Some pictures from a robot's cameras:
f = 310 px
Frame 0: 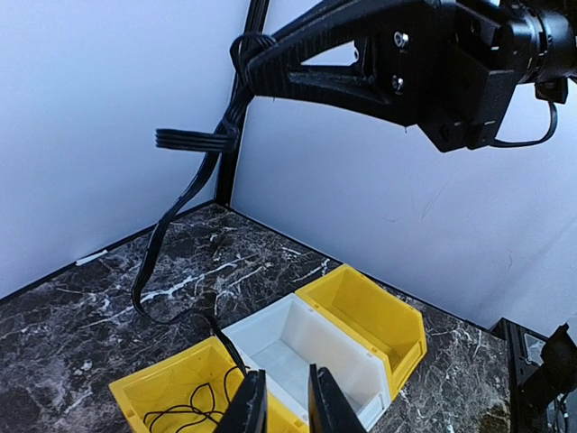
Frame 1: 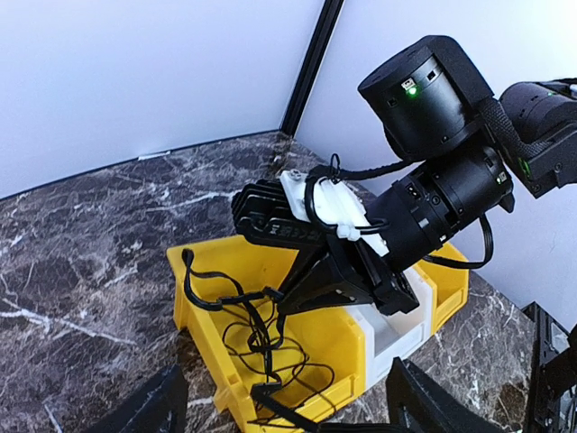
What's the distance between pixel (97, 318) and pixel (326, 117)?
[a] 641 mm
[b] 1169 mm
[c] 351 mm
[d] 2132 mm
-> [a] 641 mm
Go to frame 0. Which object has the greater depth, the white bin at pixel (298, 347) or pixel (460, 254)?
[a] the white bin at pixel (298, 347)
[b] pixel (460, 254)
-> [b] pixel (460, 254)
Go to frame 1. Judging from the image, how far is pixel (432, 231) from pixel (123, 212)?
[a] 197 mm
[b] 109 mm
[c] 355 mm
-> [c] 355 mm
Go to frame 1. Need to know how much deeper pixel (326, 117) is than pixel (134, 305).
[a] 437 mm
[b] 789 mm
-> [a] 437 mm
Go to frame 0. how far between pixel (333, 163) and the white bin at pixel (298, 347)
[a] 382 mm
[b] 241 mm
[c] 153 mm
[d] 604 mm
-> [a] 382 mm
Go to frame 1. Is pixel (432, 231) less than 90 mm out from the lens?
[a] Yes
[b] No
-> [b] No
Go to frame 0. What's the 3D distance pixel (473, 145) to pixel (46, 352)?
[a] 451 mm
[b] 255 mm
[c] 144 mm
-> [a] 451 mm
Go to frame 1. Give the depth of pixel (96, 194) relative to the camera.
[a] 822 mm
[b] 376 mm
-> [b] 376 mm
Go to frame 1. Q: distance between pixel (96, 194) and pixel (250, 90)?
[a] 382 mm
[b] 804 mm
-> [a] 382 mm
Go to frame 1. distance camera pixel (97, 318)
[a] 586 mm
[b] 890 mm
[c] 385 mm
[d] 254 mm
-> [d] 254 mm
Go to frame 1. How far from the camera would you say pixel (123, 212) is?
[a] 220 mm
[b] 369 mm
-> [b] 369 mm
